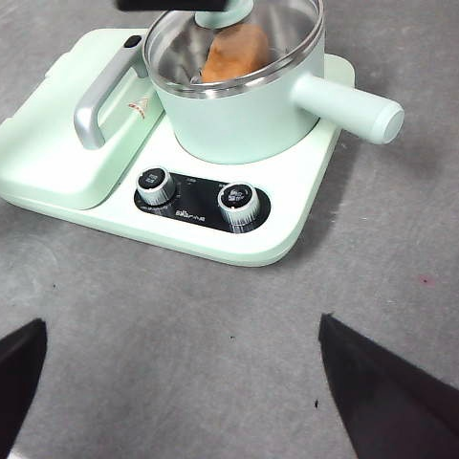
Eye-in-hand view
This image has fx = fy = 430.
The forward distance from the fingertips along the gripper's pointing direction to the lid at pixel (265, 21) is 32.2 cm.
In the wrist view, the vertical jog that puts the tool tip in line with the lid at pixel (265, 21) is 10.4 cm up.
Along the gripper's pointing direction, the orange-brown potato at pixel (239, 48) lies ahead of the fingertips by 29.6 cm.
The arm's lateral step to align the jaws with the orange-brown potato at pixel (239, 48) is 4.8 cm right.
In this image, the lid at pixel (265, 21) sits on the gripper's right.
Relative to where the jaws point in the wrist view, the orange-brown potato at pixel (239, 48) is 8.2 cm up.
